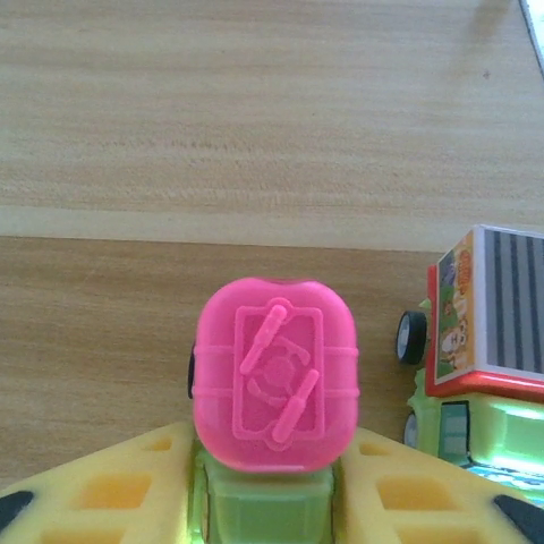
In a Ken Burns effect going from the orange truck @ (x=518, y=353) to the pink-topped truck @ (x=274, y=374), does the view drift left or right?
left
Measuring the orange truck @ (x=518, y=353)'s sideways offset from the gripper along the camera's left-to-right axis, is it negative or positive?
positive
